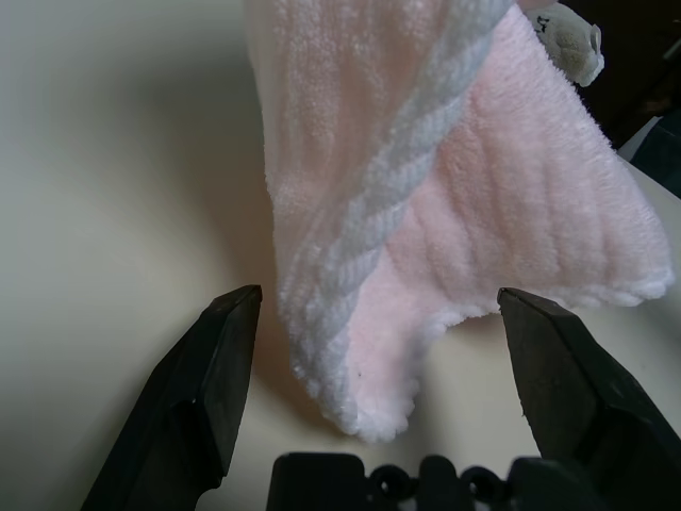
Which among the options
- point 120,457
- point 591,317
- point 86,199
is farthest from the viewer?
point 591,317

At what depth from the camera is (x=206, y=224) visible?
150 millimetres

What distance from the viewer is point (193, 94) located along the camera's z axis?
0.654ft

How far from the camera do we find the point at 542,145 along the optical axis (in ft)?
0.390

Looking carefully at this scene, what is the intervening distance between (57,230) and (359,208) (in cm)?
9.3

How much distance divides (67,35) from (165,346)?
16.0 centimetres

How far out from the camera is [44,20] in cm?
18.4

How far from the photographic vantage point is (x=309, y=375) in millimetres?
101

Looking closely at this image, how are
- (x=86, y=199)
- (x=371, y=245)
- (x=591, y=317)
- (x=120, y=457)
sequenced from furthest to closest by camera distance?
(x=591, y=317), (x=86, y=199), (x=371, y=245), (x=120, y=457)

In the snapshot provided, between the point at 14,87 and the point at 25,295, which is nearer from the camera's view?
the point at 25,295

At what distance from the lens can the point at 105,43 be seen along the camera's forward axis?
19.4 centimetres

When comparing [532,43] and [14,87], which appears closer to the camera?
[532,43]

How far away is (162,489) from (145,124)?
0.474ft

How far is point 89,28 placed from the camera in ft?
0.644

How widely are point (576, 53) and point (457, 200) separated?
0.761 ft

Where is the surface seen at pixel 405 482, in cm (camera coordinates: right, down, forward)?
(0.9, 3.2, 6.0)

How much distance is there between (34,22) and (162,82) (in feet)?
0.178

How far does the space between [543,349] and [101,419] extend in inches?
4.00

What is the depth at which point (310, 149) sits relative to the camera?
9.6 cm

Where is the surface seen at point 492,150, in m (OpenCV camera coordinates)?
(0.043, -0.032, 0.121)

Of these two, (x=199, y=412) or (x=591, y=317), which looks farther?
(x=591, y=317)

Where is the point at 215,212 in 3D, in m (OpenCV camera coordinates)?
(-0.046, -0.018, 0.155)

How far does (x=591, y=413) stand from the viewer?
74 millimetres
